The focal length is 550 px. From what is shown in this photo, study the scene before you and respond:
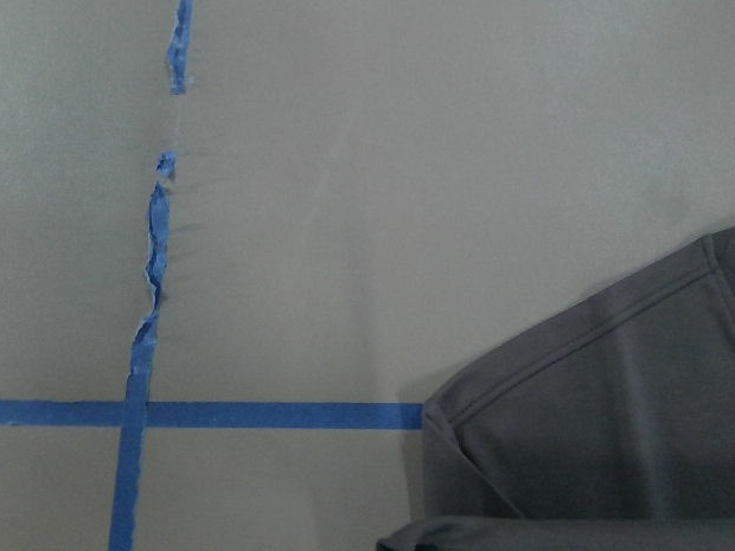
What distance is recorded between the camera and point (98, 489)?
21.5 cm

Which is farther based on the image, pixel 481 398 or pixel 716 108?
pixel 716 108

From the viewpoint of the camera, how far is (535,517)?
203mm

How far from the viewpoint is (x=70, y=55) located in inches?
10.55

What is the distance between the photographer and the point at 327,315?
22.8cm

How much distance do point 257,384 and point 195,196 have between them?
0.290 ft

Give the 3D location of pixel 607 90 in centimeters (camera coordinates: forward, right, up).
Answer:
(24.9, 10.8, 8.3)

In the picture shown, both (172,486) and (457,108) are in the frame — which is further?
(457,108)

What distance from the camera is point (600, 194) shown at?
236 millimetres

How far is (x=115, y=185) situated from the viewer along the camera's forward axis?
24.9 centimetres

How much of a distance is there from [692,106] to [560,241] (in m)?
0.089

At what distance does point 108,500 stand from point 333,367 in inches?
3.99

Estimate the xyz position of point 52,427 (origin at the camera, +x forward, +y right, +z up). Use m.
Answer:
(0.222, -0.127, -0.061)

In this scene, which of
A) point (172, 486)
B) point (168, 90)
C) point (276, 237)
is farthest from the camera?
point (168, 90)

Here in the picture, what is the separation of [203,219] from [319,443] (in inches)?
4.25

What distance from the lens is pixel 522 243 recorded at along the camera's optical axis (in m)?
0.232

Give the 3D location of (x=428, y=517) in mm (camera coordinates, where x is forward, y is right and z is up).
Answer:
(204, 23, -90)

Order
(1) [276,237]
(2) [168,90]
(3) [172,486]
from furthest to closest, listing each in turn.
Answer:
(2) [168,90] → (1) [276,237] → (3) [172,486]

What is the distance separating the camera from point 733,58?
9.86 inches

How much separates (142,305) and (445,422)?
0.135 meters

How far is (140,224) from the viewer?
243 mm

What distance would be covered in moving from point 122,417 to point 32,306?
2.53 inches

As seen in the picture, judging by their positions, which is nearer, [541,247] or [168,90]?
[541,247]
